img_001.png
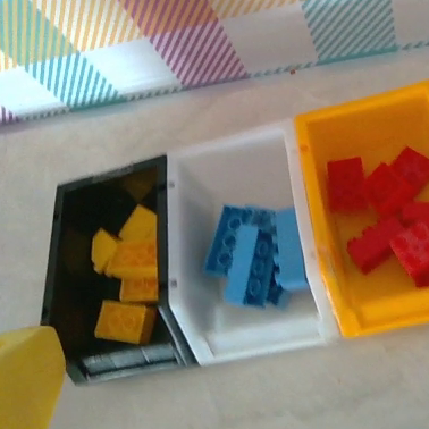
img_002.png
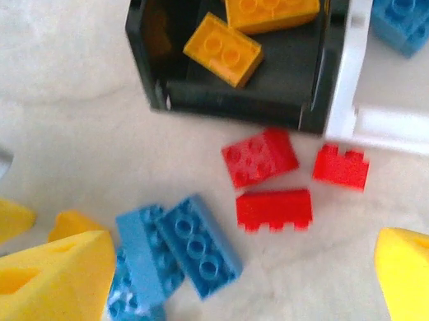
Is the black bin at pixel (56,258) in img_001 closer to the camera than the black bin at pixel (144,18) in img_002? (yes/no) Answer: no
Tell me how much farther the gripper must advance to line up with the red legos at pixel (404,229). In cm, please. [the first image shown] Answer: 23.2 cm
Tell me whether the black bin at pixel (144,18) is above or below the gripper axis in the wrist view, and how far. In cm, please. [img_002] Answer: up 4.5 cm
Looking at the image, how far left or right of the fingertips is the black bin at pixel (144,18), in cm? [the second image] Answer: left 5.7 cm
